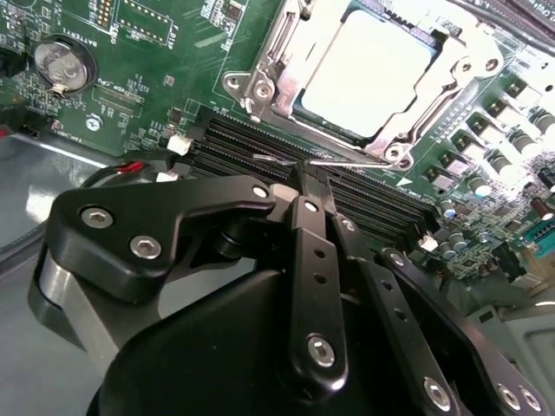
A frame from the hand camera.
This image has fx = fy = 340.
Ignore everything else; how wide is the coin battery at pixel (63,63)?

0.023 m

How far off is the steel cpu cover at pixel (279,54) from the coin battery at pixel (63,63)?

0.088 m

